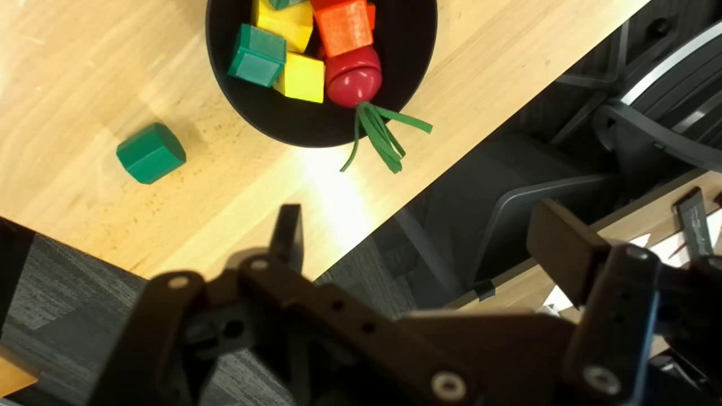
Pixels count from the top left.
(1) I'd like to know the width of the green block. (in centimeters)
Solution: 4.8 centimeters.
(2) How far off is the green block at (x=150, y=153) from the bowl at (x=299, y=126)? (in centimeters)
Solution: 12.2 centimeters.
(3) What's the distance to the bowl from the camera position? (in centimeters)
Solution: 34.6 centimeters.
